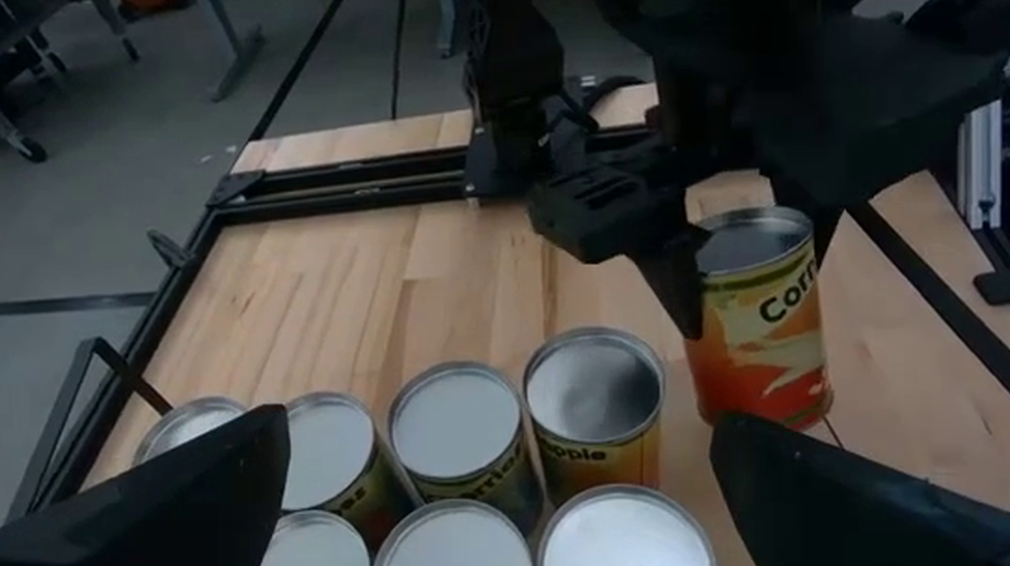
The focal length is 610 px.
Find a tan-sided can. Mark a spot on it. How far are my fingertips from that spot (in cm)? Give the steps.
Where the fingertips would meet: at (516, 442), depth ≈ 11.0 cm
Tan-sided can: at (595, 369), depth ≈ 30.3 cm
Forward = object depth - fingertip depth = 30.3 - 11.0 = 19.3 cm
Right of the fingertips ≈ 5.7 cm
Down from the fingertips ≈ -0.3 cm
Distance = √(forward² + right² + down²) = √(19.3² + 5.7² + (-0.3)²) = 20.1 cm
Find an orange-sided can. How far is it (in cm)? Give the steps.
Pixel: (757, 352)
Opposite edges: (702, 326), (821, 313)
Span in pixels = √((821 - 702)² + (326 - 313)²) = 120 px
Actual span ≈ 5.9 cm
Depth = focal length · actual span / span in pixels = 610 · 5.9 / 120 = 30.0 cm
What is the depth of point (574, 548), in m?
0.248
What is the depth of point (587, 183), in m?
0.250
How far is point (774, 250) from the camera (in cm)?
28.7
